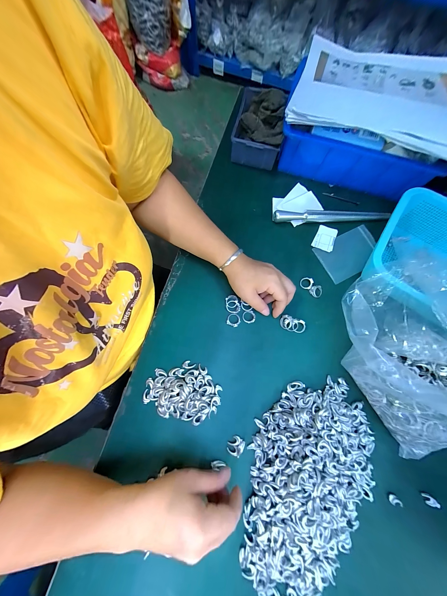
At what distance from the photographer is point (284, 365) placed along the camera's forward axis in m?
0.33

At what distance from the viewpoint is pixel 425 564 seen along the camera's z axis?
271mm

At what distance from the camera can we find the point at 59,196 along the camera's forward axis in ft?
0.46

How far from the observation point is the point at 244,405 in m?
0.31

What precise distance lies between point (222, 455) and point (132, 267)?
0.960 ft

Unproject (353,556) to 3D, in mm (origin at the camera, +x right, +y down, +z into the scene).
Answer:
(176, 349, 266)

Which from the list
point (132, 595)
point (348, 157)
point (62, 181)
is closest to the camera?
point (62, 181)

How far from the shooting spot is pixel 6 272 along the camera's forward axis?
12.7 cm

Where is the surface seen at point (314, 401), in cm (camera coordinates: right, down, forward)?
(13.9, 15.8, 30.1)

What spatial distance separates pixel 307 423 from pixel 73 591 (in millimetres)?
368

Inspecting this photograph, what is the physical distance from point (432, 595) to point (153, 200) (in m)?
0.65

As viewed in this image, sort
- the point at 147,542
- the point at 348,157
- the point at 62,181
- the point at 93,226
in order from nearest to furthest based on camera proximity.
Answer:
the point at 62,181, the point at 93,226, the point at 147,542, the point at 348,157

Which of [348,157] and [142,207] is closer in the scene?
[142,207]

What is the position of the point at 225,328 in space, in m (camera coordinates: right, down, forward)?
(0.004, 0.052, 0.339)

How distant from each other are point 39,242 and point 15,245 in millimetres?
14

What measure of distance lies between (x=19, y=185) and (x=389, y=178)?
0.52 meters

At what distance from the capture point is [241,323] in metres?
0.34

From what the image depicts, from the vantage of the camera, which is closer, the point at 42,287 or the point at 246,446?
the point at 42,287

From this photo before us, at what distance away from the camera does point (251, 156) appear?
1.334 ft

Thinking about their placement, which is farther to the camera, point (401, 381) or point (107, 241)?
point (401, 381)

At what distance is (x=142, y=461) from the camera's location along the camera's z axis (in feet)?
0.94

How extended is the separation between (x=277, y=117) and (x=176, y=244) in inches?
12.32

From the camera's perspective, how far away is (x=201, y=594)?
25.5 centimetres
